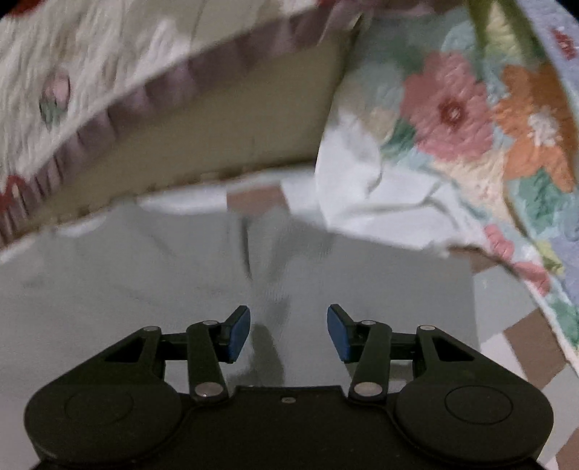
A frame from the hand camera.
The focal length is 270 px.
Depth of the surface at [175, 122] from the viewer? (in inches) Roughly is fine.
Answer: 11 in
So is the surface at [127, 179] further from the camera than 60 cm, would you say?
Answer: No
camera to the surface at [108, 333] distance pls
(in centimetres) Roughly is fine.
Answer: 18 cm
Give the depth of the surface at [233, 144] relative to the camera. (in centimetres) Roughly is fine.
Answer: 33 cm
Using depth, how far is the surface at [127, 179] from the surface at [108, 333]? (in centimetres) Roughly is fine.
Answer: 24 cm
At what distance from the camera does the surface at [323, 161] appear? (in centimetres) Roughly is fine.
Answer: 31 cm
